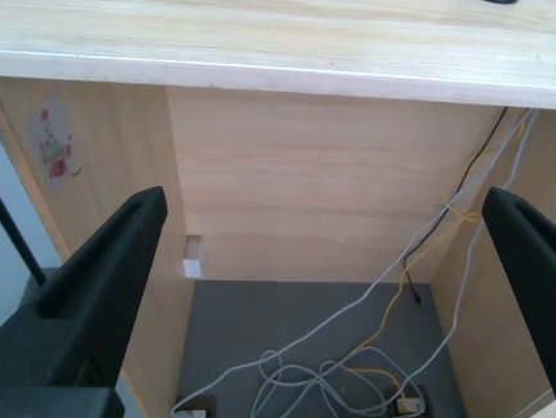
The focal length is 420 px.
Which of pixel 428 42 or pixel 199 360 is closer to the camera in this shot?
pixel 428 42

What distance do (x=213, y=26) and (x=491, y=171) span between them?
85.5 centimetres

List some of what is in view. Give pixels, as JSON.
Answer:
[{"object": "cables", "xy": [373, 370]}]

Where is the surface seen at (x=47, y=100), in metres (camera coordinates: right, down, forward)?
(-0.212, -0.100, 0.407)

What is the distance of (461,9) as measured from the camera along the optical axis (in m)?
0.402

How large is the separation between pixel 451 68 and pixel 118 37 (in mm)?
238

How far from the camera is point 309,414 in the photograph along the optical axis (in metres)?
1.061

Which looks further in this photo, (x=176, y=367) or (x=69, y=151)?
(x=176, y=367)

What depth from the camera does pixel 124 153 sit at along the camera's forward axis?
2.027 ft

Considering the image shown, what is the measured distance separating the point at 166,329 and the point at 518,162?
844 millimetres

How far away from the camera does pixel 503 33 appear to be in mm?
364

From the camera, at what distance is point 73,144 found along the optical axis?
1.504 ft

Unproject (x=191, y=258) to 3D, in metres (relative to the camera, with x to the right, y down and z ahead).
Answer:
(-0.218, 0.127, 1.101)

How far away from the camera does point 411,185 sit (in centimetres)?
103.4

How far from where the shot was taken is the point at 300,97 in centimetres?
86.4

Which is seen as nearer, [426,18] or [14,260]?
[426,18]

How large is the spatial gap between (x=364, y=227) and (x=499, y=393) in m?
0.499

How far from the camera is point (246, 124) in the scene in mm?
908
